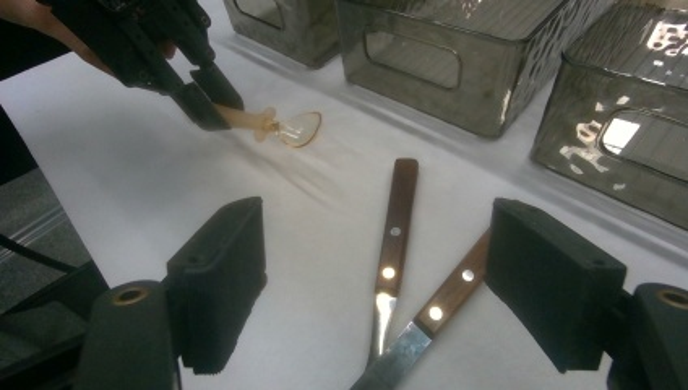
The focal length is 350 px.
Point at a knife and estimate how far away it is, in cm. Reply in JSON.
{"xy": [425, 327], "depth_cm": 17.2}
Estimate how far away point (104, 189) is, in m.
0.276
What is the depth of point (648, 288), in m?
0.065
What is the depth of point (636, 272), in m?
0.184
